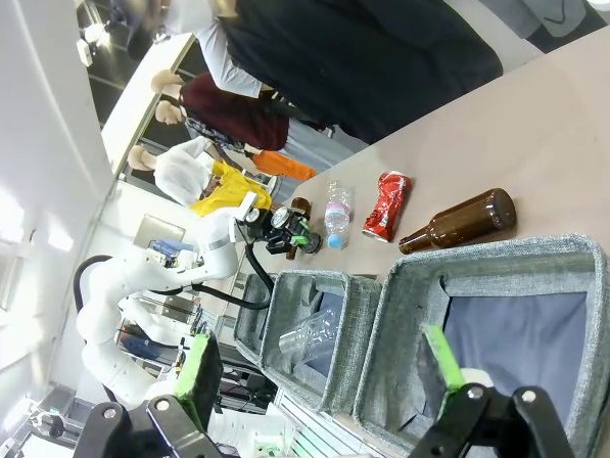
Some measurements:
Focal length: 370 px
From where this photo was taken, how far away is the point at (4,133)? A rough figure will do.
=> About 1.95 m.
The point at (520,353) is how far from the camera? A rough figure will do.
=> About 0.33 m.
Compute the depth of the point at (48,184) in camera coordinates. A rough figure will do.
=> About 3.04 m.
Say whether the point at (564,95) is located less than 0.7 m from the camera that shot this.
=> Yes.
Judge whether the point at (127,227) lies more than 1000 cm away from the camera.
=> No.
